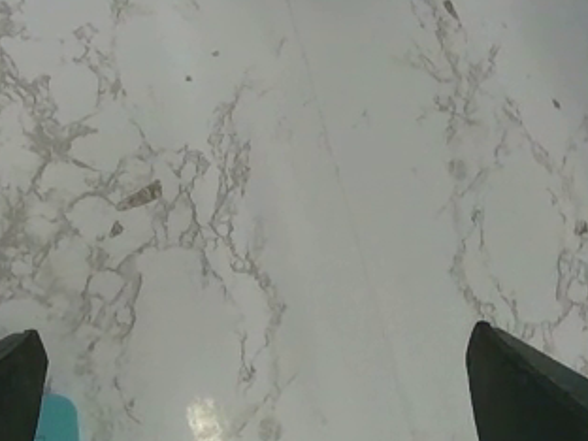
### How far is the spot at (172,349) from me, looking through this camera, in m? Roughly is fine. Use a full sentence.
Relative to the camera, the spot at (172,349) sits at a depth of 0.36 m.

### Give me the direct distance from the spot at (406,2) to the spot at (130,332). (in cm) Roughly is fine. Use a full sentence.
The spot at (406,2) and the spot at (130,332) sit about 26 cm from each other.

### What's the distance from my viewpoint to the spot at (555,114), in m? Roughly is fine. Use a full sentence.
The estimated depth of the spot at (555,114) from the camera is 0.49 m.

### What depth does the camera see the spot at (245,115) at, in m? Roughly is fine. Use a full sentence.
The spot at (245,115) is at a depth of 0.40 m.

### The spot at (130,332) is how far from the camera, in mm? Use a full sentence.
From where the picture was taken, the spot at (130,332) is about 353 mm away.

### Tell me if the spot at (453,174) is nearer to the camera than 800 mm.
yes

